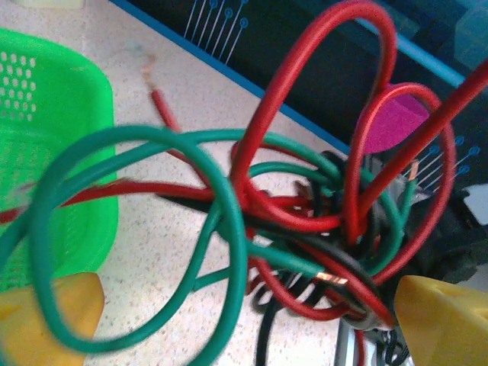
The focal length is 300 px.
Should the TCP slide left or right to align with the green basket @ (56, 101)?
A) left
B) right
A
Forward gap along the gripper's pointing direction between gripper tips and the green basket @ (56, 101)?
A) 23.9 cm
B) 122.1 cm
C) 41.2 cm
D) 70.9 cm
A
